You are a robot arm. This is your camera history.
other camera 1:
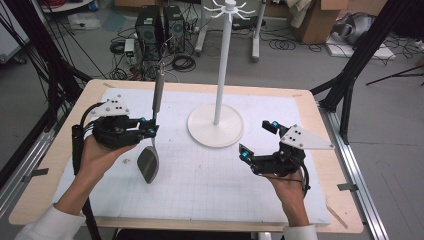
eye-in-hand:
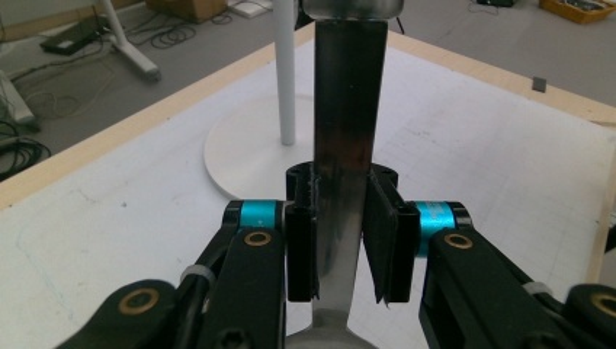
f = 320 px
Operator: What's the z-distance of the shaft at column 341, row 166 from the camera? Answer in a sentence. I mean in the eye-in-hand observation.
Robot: The shaft at column 341, row 166 lies at roughly 7.8 centimeters from the camera.
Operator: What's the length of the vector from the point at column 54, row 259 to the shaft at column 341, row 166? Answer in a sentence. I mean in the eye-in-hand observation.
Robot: The 3D distance between the point at column 54, row 259 and the shaft at column 341, row 166 comes to 35.4 centimeters.
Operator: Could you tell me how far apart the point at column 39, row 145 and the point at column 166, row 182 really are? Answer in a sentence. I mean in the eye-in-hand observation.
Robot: Measured point to point, the point at column 39, row 145 and the point at column 166, row 182 are 136.4 centimeters apart.
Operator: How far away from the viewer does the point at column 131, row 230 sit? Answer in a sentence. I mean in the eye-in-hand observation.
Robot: The distance between the camera and the point at column 131, row 230 comes out to 32.9 centimeters.
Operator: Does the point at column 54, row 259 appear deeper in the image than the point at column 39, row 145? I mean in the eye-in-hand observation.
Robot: no
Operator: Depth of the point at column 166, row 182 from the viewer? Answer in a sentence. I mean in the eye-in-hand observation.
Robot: The depth at the point at column 166, row 182 is 37.2 centimeters.
